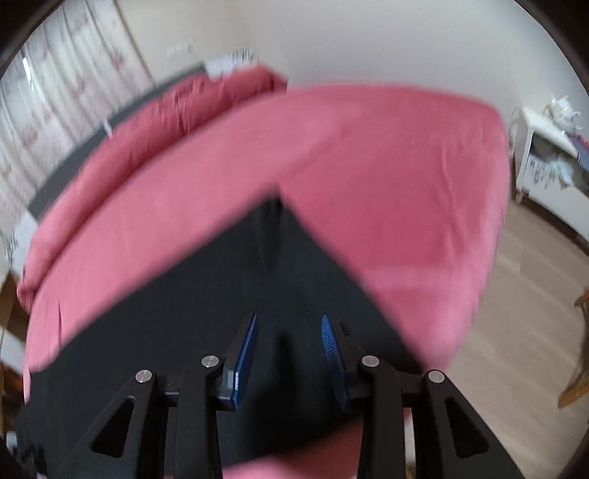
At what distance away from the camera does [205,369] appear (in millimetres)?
72

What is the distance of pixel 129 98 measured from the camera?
3.584ft

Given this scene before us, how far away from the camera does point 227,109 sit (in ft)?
2.64

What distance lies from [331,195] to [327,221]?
1.71 inches

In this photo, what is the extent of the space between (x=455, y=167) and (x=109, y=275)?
1.933ft

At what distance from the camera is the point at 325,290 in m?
0.18

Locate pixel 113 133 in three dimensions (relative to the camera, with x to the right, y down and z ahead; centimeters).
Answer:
(-100.3, -70.8, 86.4)

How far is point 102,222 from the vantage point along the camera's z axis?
53.2 cm

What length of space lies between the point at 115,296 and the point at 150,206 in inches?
8.88

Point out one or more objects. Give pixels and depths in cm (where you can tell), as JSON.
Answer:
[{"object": "floor", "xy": [526, 313]}, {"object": "pants", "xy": [228, 287], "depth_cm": 21.5}, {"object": "white cabinet", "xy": [541, 162]}]

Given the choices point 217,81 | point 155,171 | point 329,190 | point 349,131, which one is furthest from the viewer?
point 217,81

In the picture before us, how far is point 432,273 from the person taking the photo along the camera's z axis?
167 mm

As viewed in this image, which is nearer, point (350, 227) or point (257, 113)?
point (350, 227)

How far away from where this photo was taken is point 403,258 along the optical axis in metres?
0.18

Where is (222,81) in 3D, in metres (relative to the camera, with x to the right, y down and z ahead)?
(-0.292, -0.768, 0.745)

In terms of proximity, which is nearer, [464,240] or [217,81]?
[464,240]

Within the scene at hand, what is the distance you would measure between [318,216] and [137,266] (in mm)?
283

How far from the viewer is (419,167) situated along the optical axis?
253 mm
